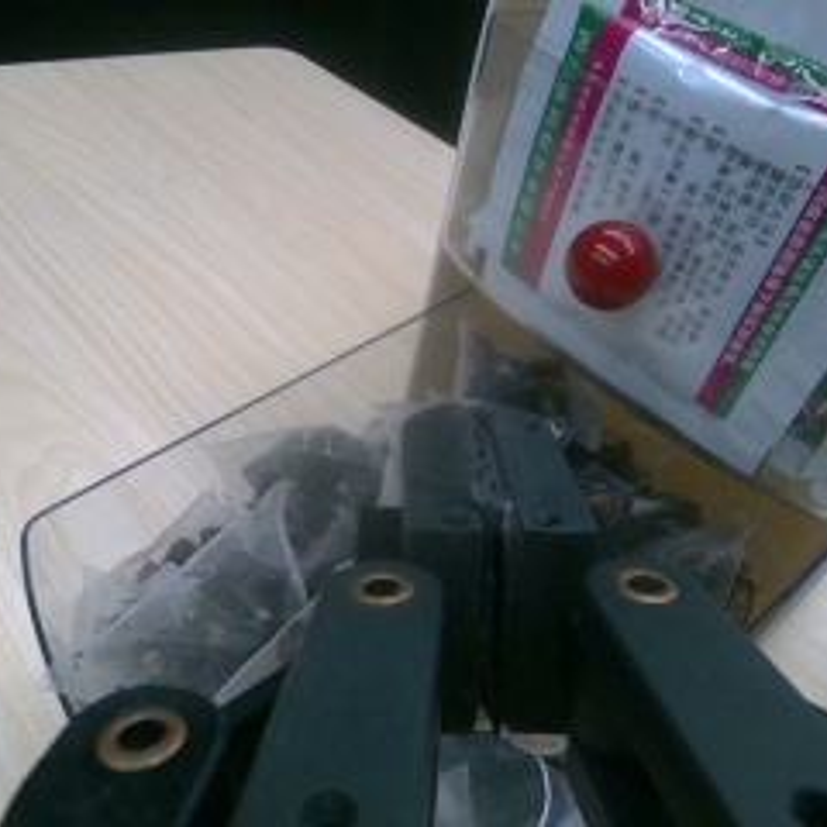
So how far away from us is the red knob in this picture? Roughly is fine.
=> The red knob appears at a camera distance of 141 mm.
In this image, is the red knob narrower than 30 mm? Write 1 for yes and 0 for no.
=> 1
